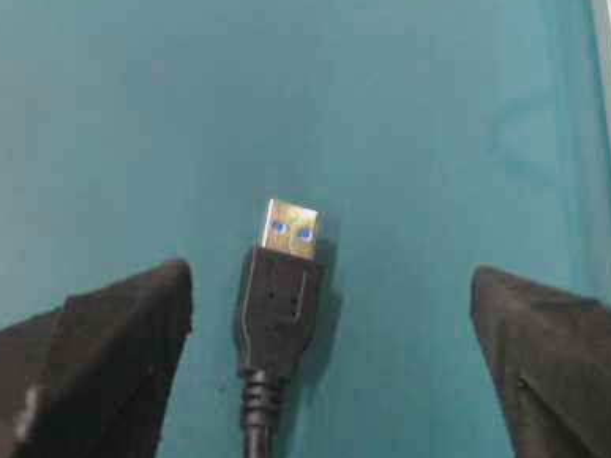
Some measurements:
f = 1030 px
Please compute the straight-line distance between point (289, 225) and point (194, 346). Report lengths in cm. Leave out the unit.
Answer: 3.3
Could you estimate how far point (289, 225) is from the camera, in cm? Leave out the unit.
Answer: 22.0
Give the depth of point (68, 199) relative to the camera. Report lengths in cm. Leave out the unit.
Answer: 22.6
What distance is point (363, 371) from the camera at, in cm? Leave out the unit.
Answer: 21.5
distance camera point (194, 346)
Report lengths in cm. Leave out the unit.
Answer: 21.3
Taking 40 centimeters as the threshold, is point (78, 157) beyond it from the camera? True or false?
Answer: false
